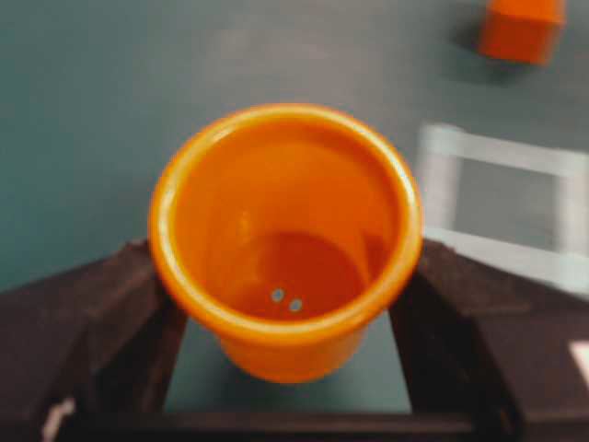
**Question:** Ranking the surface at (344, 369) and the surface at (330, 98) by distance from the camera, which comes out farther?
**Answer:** the surface at (330, 98)

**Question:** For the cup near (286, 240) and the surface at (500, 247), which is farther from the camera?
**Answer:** the surface at (500, 247)

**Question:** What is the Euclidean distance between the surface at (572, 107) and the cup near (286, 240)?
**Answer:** 13.2cm

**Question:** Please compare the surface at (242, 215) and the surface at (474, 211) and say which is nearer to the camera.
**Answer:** the surface at (242, 215)

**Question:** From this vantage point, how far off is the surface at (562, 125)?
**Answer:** 21.3cm

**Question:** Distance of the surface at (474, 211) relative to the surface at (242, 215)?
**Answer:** 8.6cm

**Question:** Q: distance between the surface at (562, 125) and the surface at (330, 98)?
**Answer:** 8.5cm

